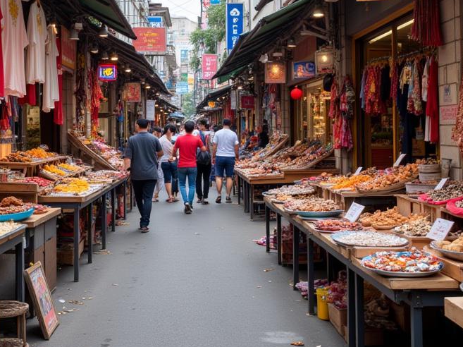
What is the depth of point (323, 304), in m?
6.855
